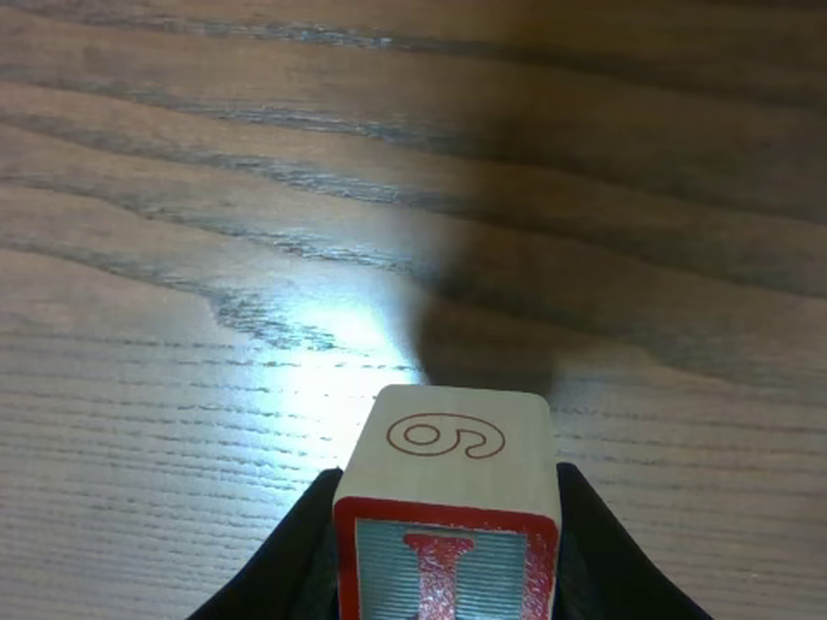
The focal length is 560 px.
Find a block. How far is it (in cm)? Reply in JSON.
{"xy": [448, 505], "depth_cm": 7.0}
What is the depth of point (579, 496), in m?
0.076
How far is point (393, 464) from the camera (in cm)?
7.8
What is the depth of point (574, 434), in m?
0.121
